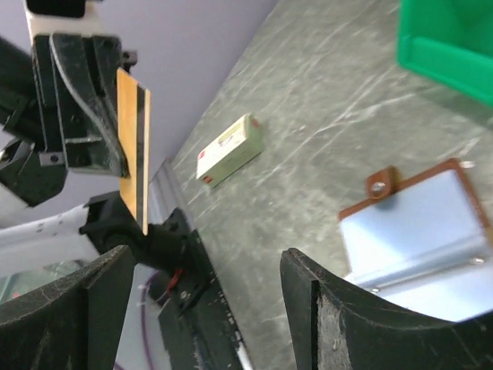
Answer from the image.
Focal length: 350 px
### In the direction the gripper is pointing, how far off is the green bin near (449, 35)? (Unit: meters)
0.220

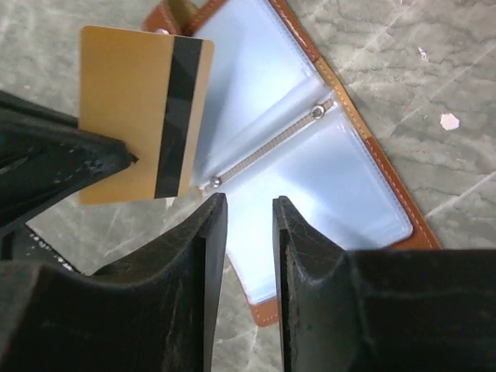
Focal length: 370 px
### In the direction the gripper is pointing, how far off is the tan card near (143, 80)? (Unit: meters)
0.040

